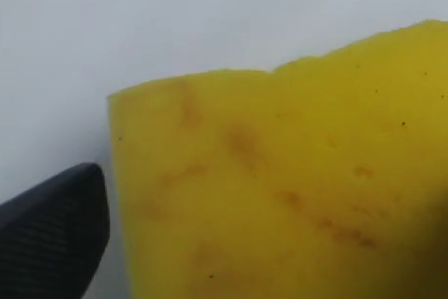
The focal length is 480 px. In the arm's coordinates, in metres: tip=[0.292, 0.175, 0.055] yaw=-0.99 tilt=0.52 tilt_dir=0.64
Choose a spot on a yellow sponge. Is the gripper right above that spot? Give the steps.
Yellow sponge: at (327, 168)
Going straight down, the gripper lands at: (301, 223)
Error right in the picture ≈ 0.007 m
Error up in the picture ≈ 0.014 m
Picture right, in the arm's axes = (cos(yaw), sin(yaw)) = (cos(-0.99), sin(-0.99)) = (0.549, -0.836)
Picture up, in the arm's axes = (-sin(yaw), cos(yaw)) = (0.836, 0.549)
Move = error right × picture right + error up × picture up = 0.007 × (0.549, -0.836) + 0.014 × (0.836, 0.549) = (0.016, 0.002) m
Goal = tip + move = (0.292, 0.175) + (0.016, 0.002) = (0.308, 0.177) m
Length of the move = √(0.016² + 0.002²) = 0.016 m
Lined up (within 0.02 m)? 0.016 < 0.02, so yes
